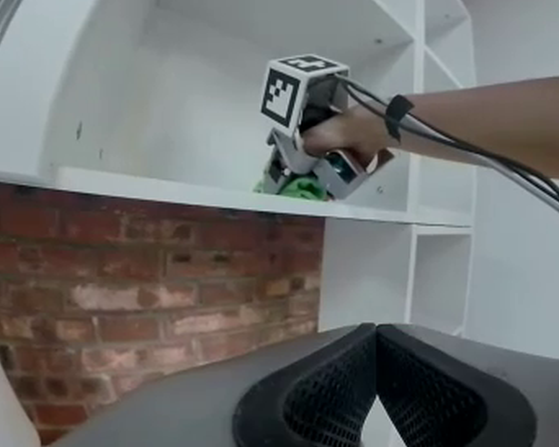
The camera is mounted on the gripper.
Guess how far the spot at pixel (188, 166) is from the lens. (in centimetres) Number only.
42.2

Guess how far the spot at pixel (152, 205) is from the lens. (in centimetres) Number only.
45.7

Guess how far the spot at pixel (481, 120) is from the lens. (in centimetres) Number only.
13.7

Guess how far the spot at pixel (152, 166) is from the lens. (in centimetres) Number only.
39.6

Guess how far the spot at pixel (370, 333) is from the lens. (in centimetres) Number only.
9.6

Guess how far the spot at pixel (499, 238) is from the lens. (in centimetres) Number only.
63.7

